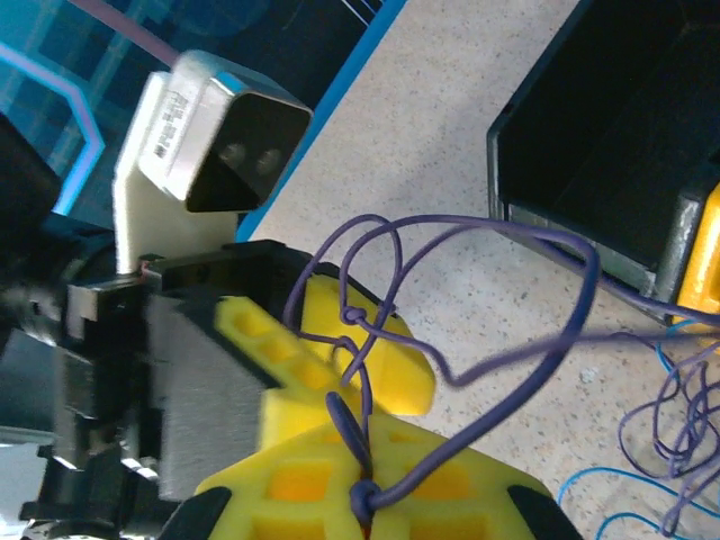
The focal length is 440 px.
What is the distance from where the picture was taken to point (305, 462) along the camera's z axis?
71 millimetres

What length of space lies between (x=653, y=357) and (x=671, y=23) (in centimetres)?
20.0

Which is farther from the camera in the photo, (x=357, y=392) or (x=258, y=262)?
(x=258, y=262)

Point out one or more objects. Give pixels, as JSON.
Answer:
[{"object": "knotted purple cable", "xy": [495, 349]}]

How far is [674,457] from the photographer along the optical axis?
0.196 metres

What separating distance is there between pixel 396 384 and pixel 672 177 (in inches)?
8.07

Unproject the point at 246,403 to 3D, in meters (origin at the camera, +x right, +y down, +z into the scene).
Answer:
(-0.028, 0.031, 0.107)

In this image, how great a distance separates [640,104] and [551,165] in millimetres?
68

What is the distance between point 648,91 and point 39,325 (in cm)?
34.6

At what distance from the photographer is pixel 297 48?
0.592 meters

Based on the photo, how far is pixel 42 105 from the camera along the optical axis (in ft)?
1.639

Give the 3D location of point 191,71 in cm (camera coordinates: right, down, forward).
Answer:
(-4.8, -5.7, 12.3)

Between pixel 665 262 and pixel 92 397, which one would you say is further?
pixel 665 262

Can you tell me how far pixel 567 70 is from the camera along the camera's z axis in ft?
0.799

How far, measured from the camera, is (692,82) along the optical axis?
254mm

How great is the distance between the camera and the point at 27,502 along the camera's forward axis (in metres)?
0.344

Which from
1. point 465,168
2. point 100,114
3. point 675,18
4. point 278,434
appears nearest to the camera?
point 278,434

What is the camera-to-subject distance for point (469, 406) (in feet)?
0.924
